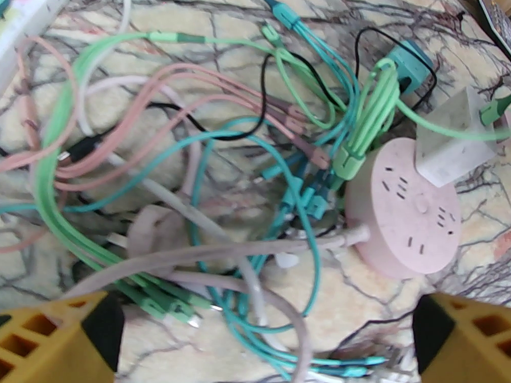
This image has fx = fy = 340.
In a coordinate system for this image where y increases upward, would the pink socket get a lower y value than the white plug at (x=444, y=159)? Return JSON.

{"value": "yes"}

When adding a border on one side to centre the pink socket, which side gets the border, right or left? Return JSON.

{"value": "right"}

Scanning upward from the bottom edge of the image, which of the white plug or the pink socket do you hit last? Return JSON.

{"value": "the white plug"}

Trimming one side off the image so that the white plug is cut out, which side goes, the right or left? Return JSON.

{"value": "right"}

